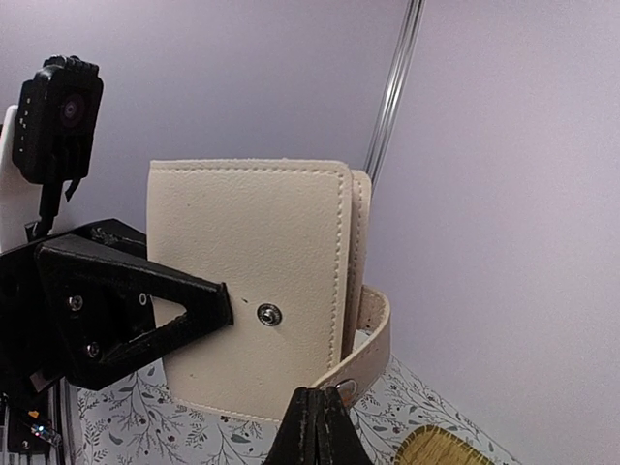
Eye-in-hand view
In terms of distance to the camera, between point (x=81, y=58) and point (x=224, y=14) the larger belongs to point (x=224, y=14).
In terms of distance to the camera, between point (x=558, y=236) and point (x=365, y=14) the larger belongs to point (x=365, y=14).
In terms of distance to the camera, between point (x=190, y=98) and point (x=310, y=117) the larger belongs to point (x=310, y=117).
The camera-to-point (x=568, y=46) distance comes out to 0.42m.
